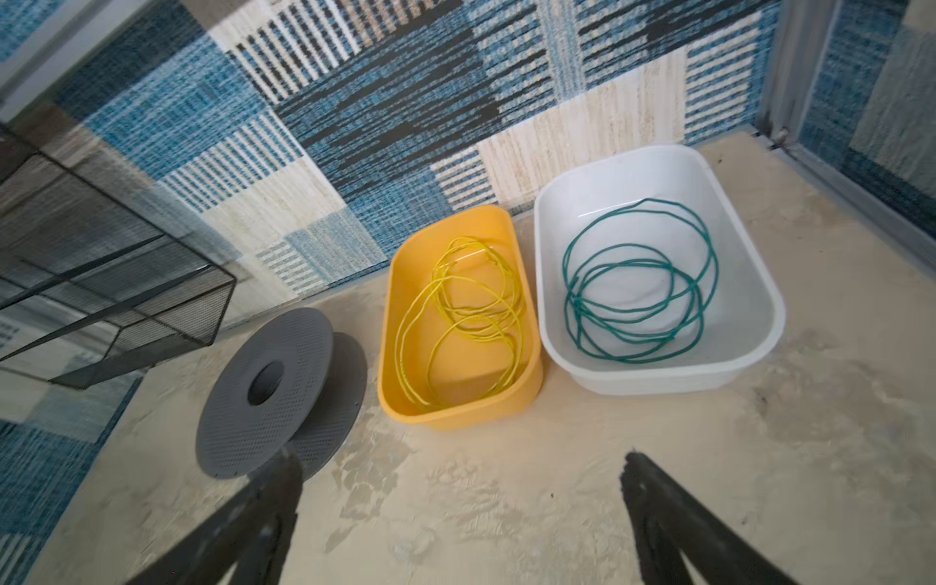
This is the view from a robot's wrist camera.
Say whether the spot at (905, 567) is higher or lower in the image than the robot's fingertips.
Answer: lower
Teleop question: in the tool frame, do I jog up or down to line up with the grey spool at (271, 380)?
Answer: down
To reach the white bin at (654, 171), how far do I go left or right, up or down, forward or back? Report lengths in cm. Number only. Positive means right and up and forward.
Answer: (+21.0, +3.3, +30.4)
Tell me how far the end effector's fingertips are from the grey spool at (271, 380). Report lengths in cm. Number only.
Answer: 40.8
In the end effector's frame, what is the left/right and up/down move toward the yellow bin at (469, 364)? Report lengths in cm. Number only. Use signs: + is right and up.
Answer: (+1.1, -15.0)
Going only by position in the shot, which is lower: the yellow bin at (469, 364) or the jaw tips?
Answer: the jaw tips
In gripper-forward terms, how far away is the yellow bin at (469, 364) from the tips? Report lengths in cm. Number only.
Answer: 23.3
